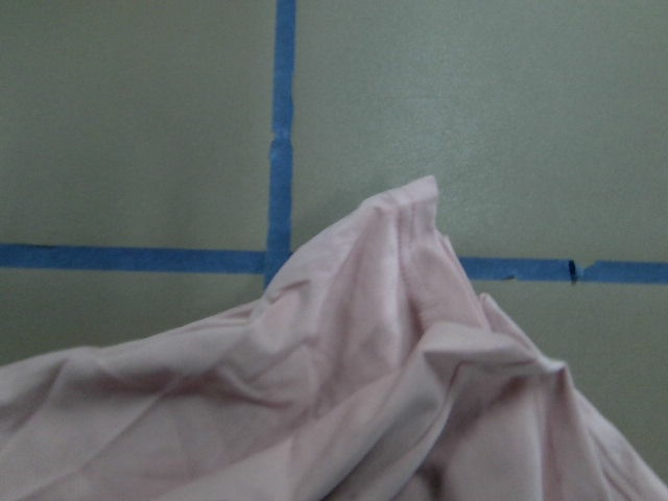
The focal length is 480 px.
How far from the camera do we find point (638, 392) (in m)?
0.193

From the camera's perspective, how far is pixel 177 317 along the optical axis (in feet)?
0.612

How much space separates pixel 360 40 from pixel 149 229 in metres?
0.139

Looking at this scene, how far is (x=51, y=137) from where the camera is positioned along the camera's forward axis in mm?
209

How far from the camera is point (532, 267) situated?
207mm

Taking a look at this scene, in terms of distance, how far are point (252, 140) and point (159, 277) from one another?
7.3 cm

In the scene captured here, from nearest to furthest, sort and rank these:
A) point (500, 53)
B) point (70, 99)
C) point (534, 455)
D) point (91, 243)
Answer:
point (534, 455) < point (91, 243) < point (70, 99) < point (500, 53)

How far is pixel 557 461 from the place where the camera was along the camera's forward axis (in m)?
0.176

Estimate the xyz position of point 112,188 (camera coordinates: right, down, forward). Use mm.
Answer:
(-94, -25, 203)

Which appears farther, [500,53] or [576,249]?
[500,53]

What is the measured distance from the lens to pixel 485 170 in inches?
8.76

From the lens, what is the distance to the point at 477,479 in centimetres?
16.9

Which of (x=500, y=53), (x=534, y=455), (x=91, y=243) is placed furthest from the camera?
(x=500, y=53)

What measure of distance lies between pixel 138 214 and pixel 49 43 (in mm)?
101

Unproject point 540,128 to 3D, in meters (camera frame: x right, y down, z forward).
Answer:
(0.099, -0.058, 0.233)

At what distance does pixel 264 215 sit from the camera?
8.06 inches

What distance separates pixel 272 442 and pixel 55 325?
9.3cm

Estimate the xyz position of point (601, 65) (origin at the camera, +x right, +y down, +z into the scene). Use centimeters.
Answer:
(13.9, -9.6, 25.1)

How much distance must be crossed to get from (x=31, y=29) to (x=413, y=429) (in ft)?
0.807

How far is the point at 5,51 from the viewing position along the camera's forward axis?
222 mm

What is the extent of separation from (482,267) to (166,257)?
13.1 cm

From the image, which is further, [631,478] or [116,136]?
[116,136]

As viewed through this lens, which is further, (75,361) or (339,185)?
(339,185)
